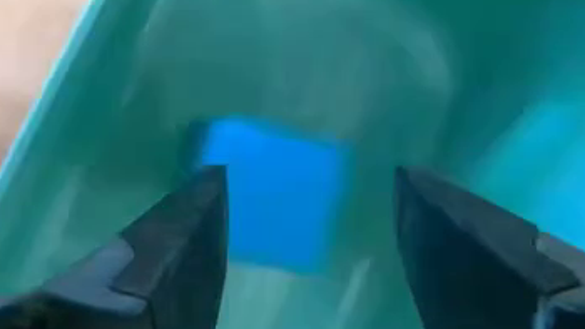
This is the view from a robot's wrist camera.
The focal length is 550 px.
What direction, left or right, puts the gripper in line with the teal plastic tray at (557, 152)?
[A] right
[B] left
[A] right
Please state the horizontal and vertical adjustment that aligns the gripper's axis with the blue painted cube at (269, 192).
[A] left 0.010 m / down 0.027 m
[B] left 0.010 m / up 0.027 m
[A] left 0.010 m / down 0.027 m
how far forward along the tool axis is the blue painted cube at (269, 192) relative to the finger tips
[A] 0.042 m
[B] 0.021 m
[A] 0.042 m
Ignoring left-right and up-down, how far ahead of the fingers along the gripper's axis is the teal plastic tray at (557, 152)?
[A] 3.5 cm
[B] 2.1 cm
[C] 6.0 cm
[C] 6.0 cm
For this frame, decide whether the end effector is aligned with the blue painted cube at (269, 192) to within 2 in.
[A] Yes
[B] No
[A] Yes
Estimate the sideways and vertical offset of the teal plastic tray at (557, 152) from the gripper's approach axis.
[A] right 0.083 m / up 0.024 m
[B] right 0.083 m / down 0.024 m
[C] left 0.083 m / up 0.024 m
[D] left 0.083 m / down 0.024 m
[B] right 0.083 m / down 0.024 m
